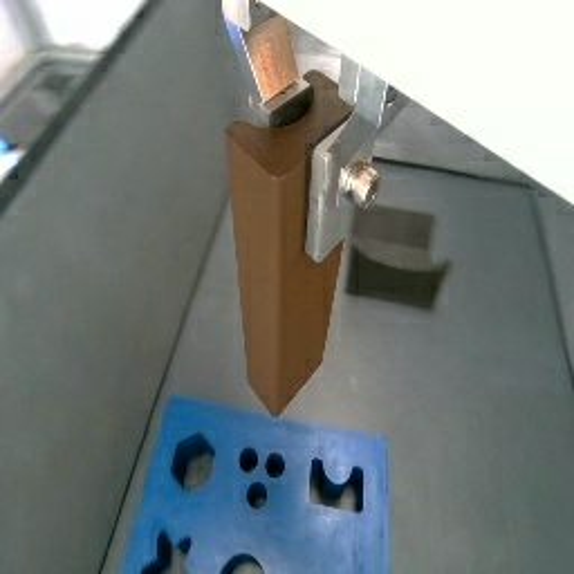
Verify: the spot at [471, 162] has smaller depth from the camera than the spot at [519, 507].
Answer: No
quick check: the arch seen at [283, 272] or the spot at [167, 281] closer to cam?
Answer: arch seen at [283, 272]
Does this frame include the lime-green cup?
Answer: No
